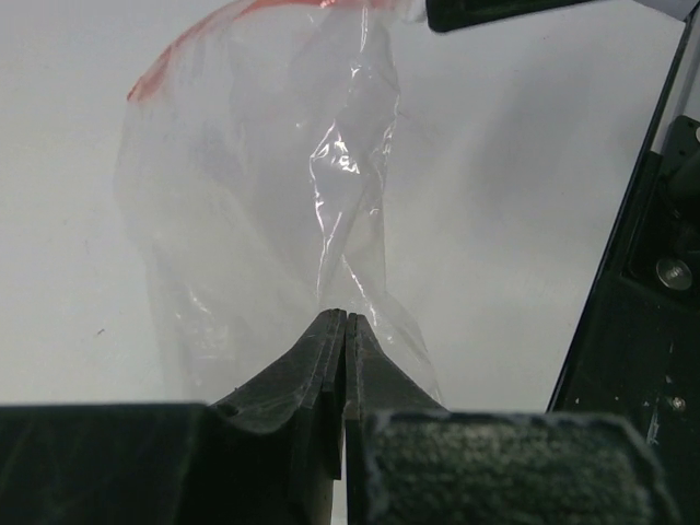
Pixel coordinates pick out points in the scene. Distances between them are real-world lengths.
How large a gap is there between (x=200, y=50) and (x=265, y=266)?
23.0cm

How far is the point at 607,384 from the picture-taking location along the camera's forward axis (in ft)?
1.134

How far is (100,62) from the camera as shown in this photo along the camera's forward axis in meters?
0.441

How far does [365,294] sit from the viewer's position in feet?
1.188

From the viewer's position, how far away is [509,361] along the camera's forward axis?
34.9 cm

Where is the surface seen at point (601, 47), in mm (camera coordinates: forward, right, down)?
(501, 270, -231)

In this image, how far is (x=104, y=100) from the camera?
1.389ft

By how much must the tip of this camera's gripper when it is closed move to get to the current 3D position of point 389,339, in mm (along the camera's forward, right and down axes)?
(197, 30, 38)

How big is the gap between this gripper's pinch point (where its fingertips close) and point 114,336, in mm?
252

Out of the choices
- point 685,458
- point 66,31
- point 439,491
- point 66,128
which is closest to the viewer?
point 439,491

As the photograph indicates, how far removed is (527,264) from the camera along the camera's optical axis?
384mm

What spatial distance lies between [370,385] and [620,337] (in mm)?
347

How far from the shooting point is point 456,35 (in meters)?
0.491

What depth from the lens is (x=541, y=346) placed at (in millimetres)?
355

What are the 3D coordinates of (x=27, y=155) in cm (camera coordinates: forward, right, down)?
(39.4, -26.4, -8.8)

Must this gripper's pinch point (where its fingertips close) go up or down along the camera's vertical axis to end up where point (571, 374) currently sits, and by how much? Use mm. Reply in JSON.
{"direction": "down", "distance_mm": 66}

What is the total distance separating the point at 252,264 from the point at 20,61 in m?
0.296

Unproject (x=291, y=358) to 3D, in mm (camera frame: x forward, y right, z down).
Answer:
(101, -12, 20)

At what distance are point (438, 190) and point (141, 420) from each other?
39.2cm

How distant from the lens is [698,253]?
15.37 inches

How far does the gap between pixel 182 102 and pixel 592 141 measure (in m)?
0.382

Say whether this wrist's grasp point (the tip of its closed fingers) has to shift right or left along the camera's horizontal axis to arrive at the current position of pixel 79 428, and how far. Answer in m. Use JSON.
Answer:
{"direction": "left", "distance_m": 0.018}

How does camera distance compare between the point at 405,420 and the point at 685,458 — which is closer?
the point at 405,420

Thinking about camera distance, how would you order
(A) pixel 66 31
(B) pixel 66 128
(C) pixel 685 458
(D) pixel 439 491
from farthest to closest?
(A) pixel 66 31 → (B) pixel 66 128 → (C) pixel 685 458 → (D) pixel 439 491

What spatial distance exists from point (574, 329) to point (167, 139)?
0.370 metres

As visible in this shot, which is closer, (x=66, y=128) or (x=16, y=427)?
(x=16, y=427)

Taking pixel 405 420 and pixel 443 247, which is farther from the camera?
pixel 443 247
